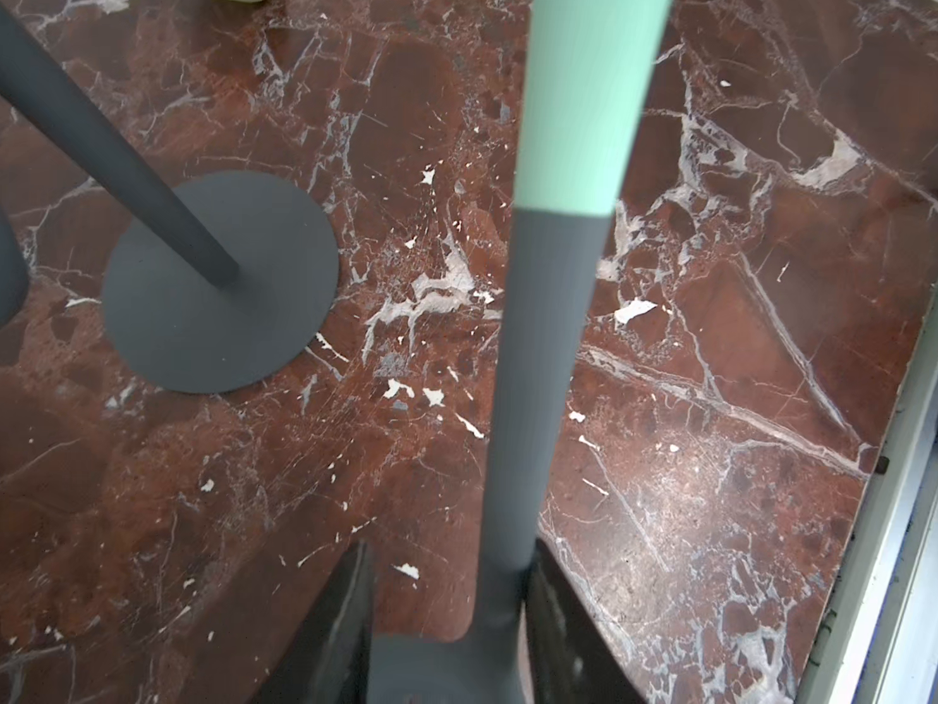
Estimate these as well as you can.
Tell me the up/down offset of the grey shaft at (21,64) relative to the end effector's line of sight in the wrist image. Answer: Moving 9.5 cm up aligns it.
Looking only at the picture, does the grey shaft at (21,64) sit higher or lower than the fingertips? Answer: In the picture, the grey shaft at (21,64) appears higher than the fingertips.
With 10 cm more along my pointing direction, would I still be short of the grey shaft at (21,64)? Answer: no
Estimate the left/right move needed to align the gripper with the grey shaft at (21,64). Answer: Estimate: 13.0 cm to the left.
